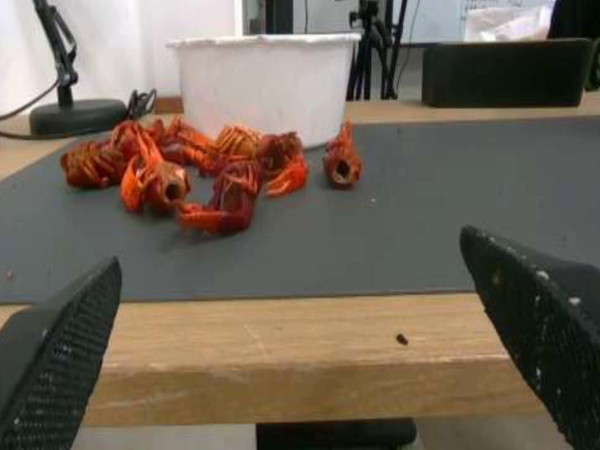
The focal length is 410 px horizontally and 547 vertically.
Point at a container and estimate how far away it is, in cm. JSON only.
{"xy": [274, 84], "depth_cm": 40.5}
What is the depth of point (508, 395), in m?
0.16
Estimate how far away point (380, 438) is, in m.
1.11
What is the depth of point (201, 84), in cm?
42.9
